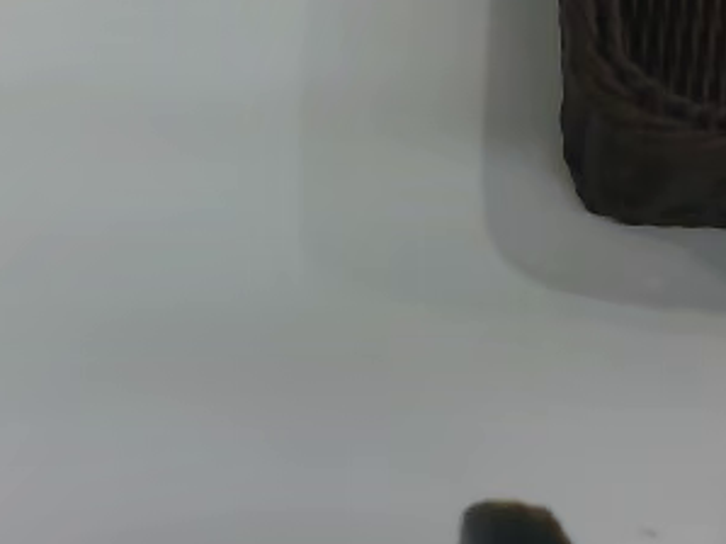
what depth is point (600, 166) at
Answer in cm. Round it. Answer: 48 cm
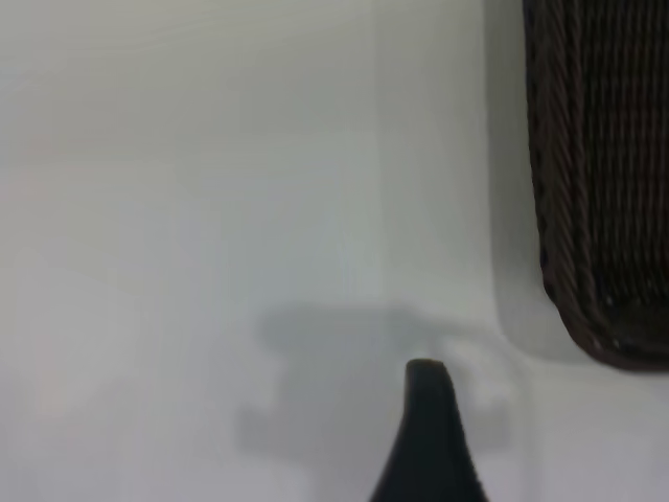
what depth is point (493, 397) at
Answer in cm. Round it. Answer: 39 cm
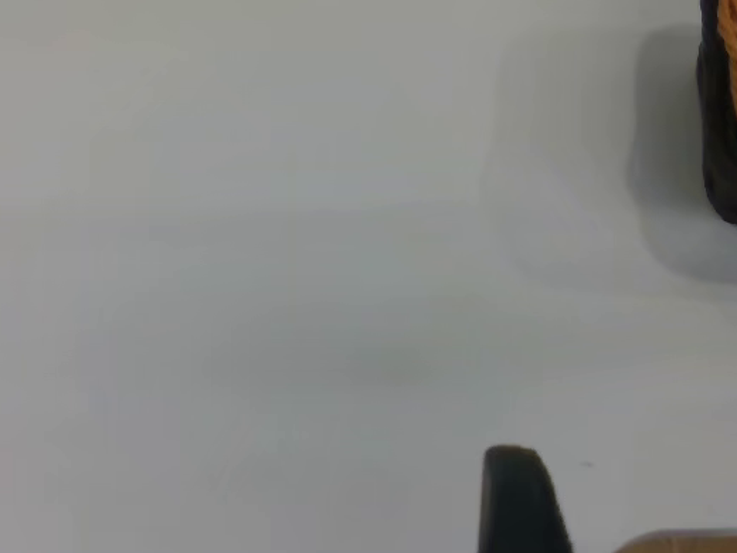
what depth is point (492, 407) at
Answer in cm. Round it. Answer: 49 cm
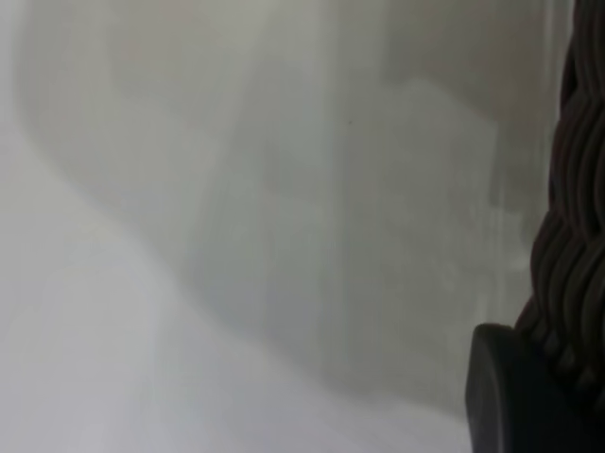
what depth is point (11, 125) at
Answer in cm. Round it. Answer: 27 cm
